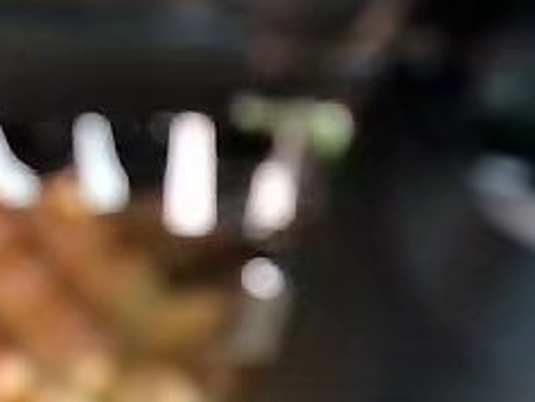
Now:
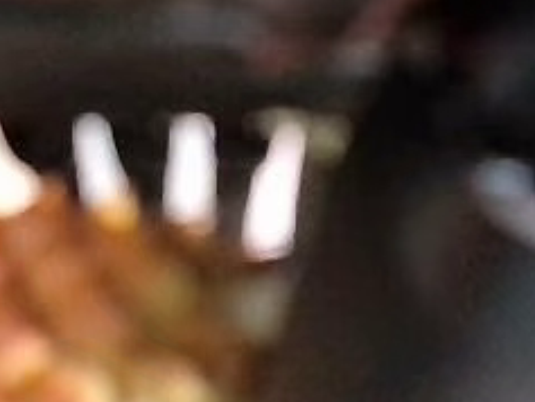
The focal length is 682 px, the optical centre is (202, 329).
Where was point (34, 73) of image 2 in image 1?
on the gripper
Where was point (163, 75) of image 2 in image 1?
on the gripper
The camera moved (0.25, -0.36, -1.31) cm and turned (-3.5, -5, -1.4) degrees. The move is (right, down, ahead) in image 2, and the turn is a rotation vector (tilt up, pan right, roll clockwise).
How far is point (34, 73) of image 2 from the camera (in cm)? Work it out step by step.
In image 1: it moves with the camera, so can't triangulate
Depth ~ 6.6 cm
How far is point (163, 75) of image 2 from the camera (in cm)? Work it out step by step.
In image 1: it moves with the camera, so can't triangulate
Depth ~ 6.6 cm
